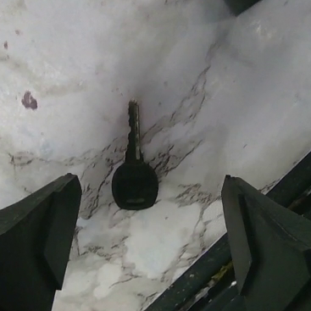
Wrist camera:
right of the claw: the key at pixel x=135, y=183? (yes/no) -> No.
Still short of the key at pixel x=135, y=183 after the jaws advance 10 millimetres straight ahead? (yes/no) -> Yes.
